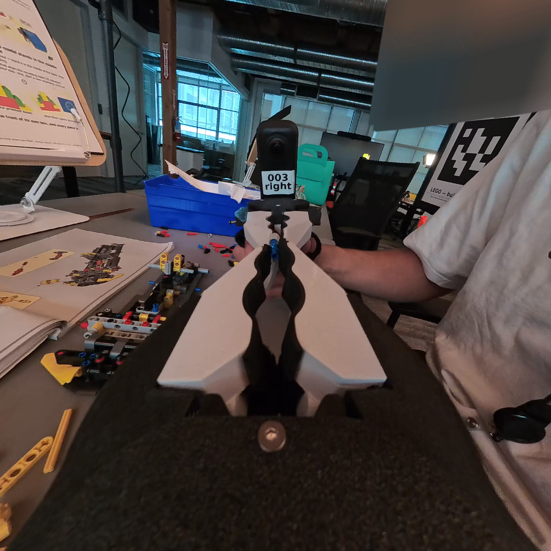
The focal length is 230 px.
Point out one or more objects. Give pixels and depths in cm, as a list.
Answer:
- small blue pin (273,251): 14.2 cm
- blue bin (190,205): 54.1 cm
- open instruction book (74,268): 33.5 cm

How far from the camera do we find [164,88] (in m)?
3.75

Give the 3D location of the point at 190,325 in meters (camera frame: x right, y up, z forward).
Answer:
(-0.030, -0.018, 0.082)

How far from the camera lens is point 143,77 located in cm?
478.9

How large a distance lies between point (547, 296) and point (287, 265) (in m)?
0.26

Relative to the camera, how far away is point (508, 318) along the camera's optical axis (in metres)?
0.24

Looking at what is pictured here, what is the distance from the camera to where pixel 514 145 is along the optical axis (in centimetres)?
28.5

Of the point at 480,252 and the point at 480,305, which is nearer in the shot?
the point at 480,305

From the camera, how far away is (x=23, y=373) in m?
0.19

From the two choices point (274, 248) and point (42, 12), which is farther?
point (42, 12)

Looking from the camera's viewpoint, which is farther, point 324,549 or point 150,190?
point 150,190

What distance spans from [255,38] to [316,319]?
20.588 ft

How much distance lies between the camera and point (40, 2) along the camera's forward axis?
3.00m

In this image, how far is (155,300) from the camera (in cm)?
26.3

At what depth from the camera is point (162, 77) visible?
3717 mm

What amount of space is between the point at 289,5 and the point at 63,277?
414.8 centimetres

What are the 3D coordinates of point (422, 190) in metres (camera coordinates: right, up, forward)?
(0.481, 0.279, 0.759)

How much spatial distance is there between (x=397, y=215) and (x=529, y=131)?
16.854 feet
